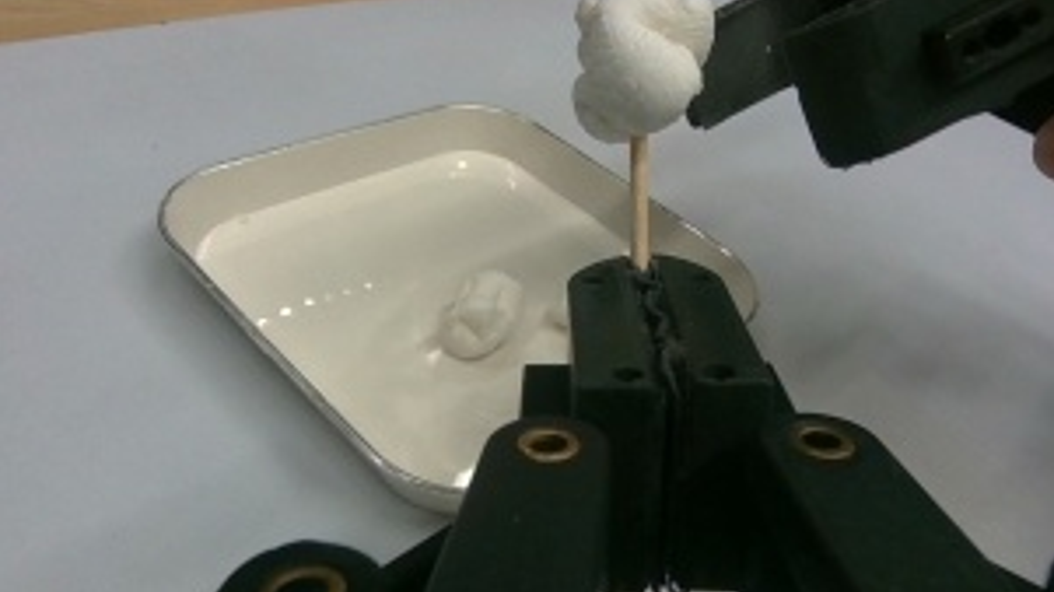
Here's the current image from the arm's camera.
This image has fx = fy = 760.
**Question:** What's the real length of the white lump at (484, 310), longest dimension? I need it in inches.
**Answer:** About 1.1 inches.

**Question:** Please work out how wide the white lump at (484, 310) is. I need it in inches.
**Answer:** About 0.7 inches.

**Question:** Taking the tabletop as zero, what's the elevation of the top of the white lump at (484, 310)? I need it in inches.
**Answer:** About 0.8 inches.

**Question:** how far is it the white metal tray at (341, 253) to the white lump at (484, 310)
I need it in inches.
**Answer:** About 2.4 inches.

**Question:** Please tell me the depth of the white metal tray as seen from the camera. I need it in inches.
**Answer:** About 9.9 inches.

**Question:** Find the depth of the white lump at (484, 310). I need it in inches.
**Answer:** About 8.8 inches.

